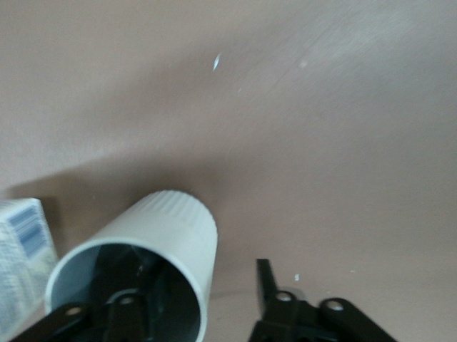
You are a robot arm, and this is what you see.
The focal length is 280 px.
The gap between the jaw tips and the cream-beige cup located at (167, 228) is about 38mm.
The milk located at (25, 264) sits 136mm from the gripper's fingertips.
